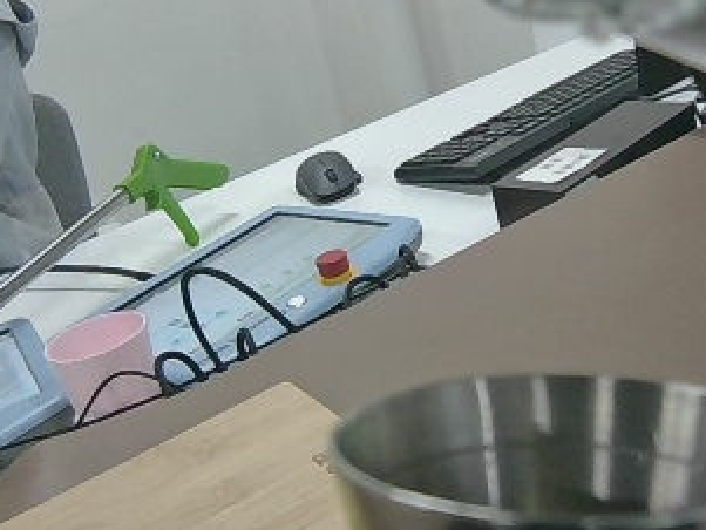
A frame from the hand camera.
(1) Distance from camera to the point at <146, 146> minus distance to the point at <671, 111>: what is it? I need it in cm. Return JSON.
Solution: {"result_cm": 16.1}
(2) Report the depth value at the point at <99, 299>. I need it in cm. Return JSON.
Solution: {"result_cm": 110.7}
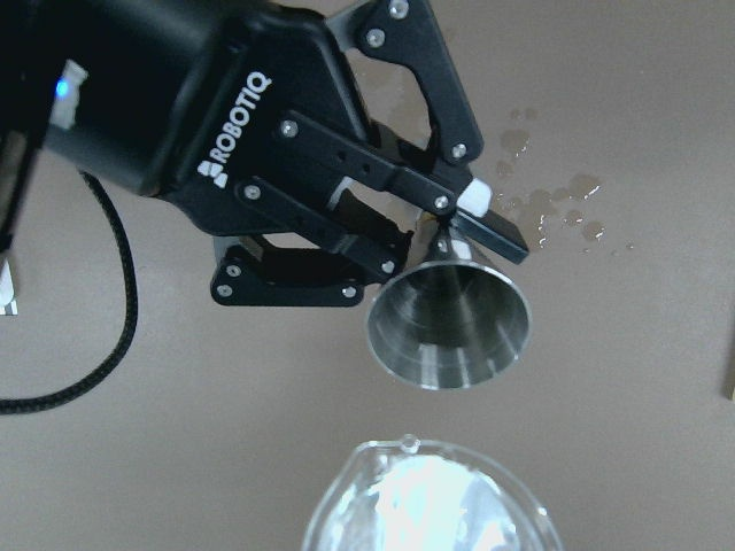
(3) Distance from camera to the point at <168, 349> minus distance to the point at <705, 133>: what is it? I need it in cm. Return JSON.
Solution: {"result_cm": 9.6}
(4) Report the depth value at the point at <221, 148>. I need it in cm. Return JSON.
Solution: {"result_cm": 16.4}
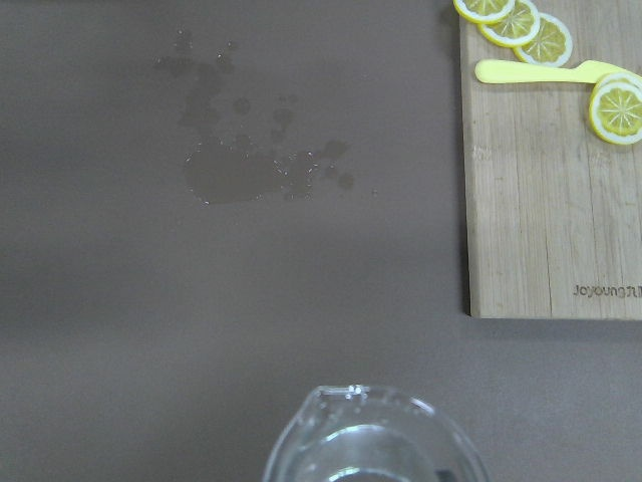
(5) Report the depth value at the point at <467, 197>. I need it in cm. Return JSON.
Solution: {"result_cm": 41.0}
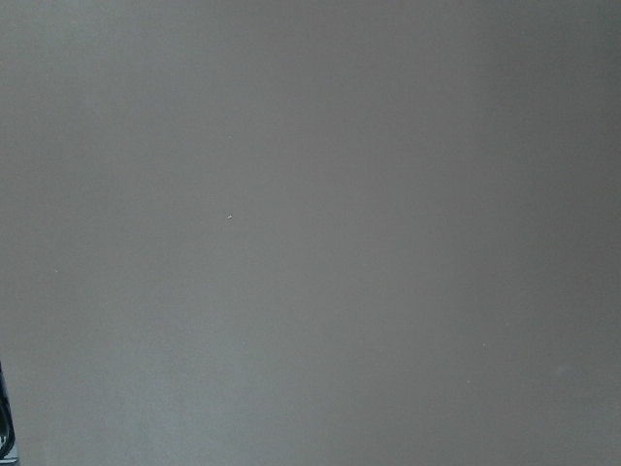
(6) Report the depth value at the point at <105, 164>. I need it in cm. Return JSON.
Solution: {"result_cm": 36.9}
